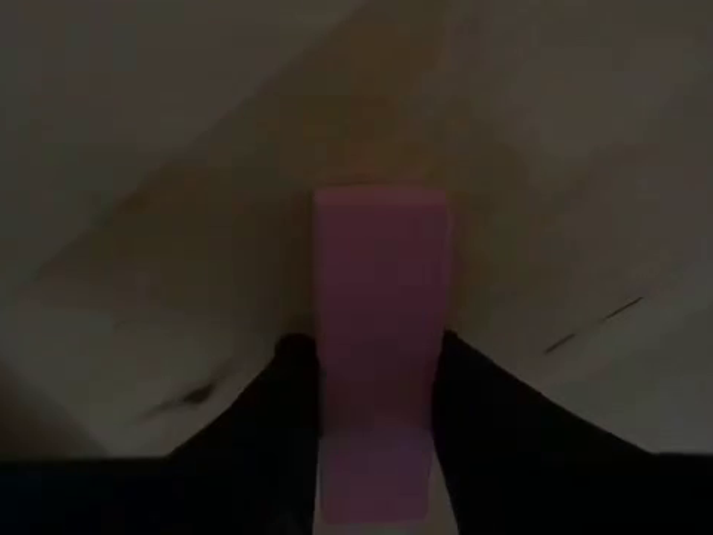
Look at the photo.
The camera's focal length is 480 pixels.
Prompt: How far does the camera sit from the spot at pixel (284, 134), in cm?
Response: 8.2 cm

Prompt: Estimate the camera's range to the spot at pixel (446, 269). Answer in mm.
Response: 87 mm

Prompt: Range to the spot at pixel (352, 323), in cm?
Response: 9.0 cm

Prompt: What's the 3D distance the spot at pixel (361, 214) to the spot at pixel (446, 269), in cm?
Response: 1.8 cm

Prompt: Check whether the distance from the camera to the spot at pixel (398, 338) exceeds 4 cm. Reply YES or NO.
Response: YES

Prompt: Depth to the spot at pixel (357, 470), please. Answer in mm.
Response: 104 mm

